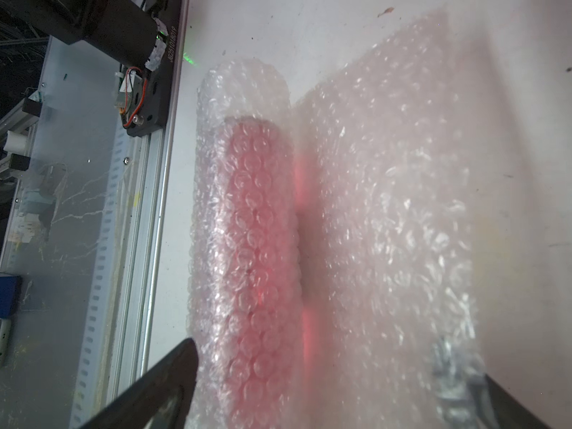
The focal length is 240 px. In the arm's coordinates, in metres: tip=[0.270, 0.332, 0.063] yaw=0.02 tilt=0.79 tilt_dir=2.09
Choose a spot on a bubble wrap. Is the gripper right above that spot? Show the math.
Bubble wrap: pixel (245, 294)
Where the gripper would land: (358, 325)
Offset right in the picture ~ -0.044 m
Offset up in the picture ~ 0.019 m
Picture right, in the arm's axes = (cos(yaw), sin(yaw)) = (cos(0.02), sin(0.02)) = (1.000, 0.020)
Picture up, in the arm's axes = (-sin(yaw), cos(yaw)) = (-0.020, 1.000)
Move = offset right * picture right + offset up * picture up = -0.044 * (1.000, 0.020) + 0.019 * (-0.020, 1.000) = (-0.044, 0.018) m
Goal = tip + move = (0.270, 0.332) + (-0.044, 0.018) = (0.226, 0.350) m
Length of the move = sqrt((-0.044)**2 + 0.018**2) = 0.048 m
Lined up (within 0.02 m)? 0.048 >= 0.02, so no
